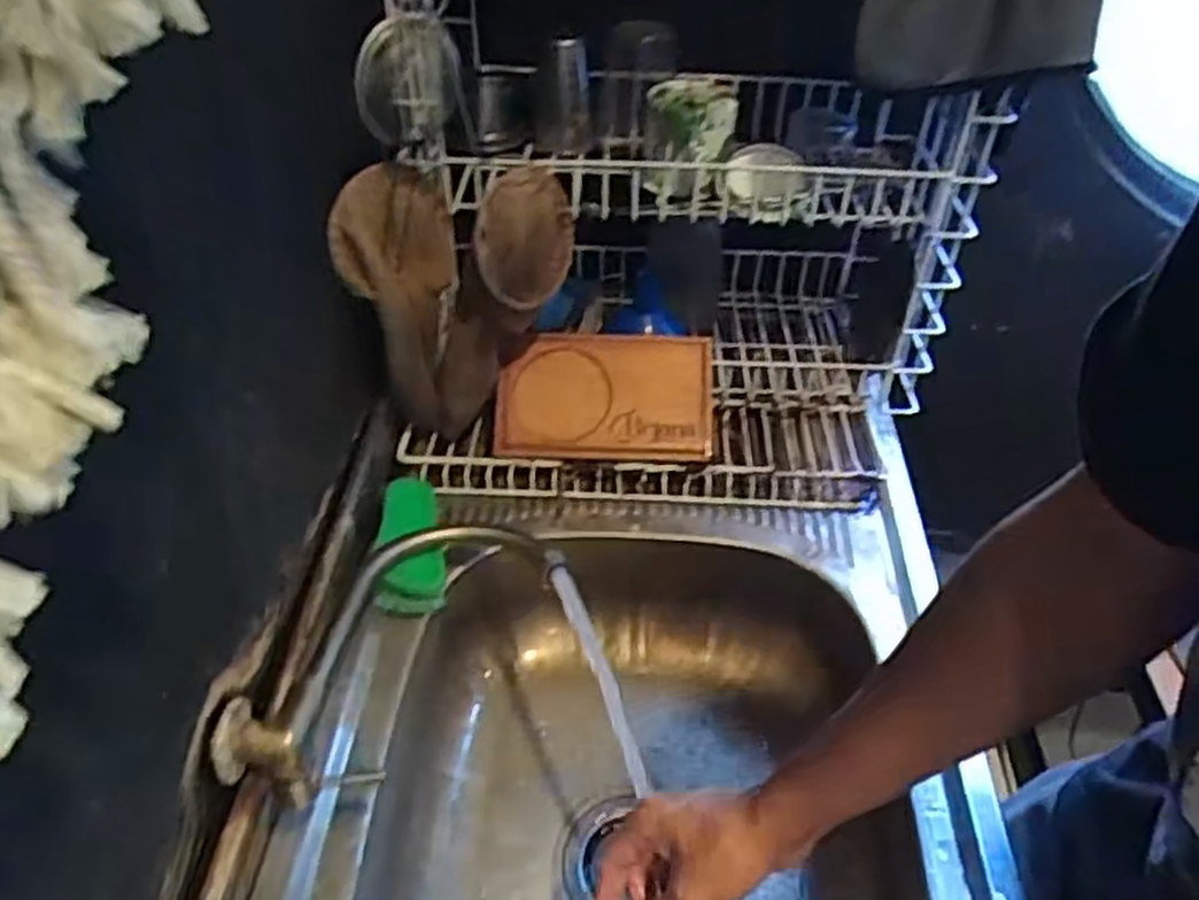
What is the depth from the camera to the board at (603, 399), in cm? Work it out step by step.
Edges: (495, 395), (712, 400)
Actual span across the view ≈ 20.2 cm
Span in the image = √((712 − 495)² + (400 − 395)²) = 217 px
Focal length ≈ 880 px
Distance = focal length × actual span ÷ span in the image = 880 × 20.2 ÷ 217 = 81.9 cm
